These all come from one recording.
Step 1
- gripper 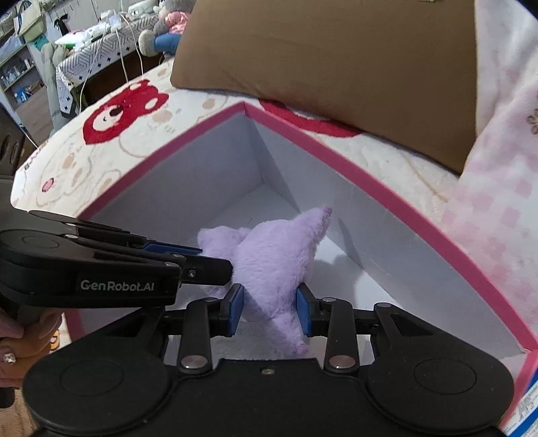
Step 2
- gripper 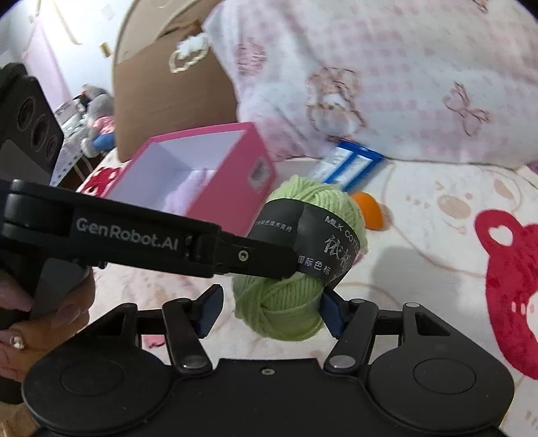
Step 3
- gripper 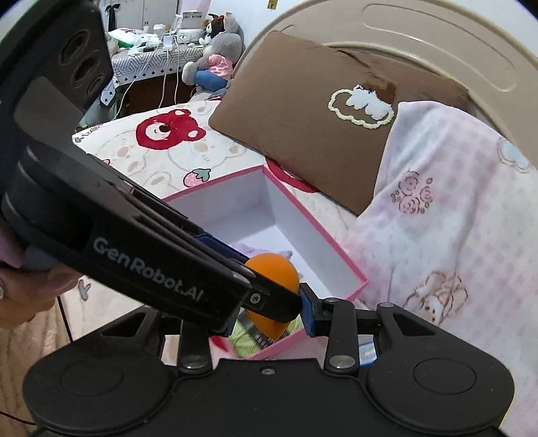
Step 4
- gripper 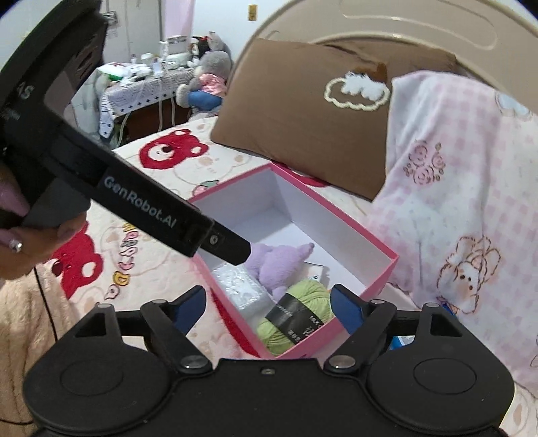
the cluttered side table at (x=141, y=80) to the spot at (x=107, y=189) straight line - 138.3 centimeters
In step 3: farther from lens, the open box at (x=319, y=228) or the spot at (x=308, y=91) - the spot at (x=308, y=91)
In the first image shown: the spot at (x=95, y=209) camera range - 16.5 centimeters
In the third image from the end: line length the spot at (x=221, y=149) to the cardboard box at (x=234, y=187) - 13.7 centimeters
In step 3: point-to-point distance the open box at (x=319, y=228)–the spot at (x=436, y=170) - 21.2 centimeters
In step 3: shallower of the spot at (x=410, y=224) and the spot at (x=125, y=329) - the spot at (x=125, y=329)
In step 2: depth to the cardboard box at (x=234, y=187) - 33.4 centimeters
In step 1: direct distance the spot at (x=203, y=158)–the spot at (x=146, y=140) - 24.4 centimeters
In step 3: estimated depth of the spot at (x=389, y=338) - 6.5 centimeters
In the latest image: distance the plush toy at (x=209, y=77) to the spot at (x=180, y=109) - 24.0 centimeters
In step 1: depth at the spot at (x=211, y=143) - 20.4 centimeters
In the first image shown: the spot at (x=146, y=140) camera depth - 37.6 centimeters
